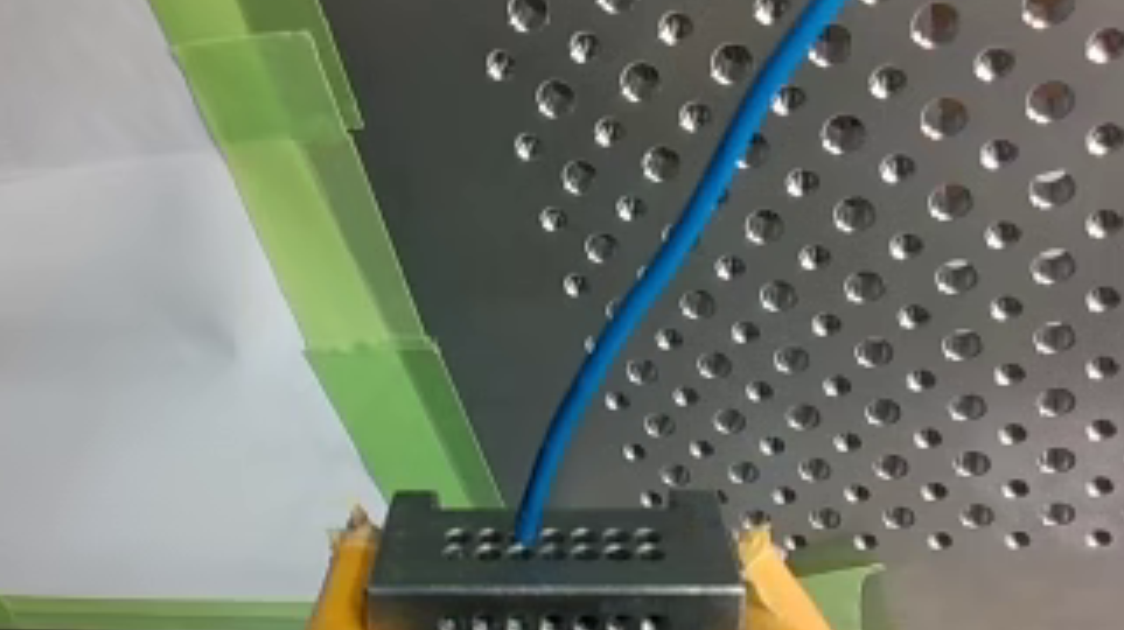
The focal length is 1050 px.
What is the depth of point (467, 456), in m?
0.336
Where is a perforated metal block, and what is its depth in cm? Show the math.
Location: (597, 603)
Edge pixels: (369, 586), (740, 586)
Size in the image = 740 - 369 = 371 px
Real size ≈ 3.8 cm
Depth = focal length · real size / size in the image = 1050 · 3.8 / 371 = 10.8 cm
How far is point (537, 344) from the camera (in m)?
0.295
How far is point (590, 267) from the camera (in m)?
0.271
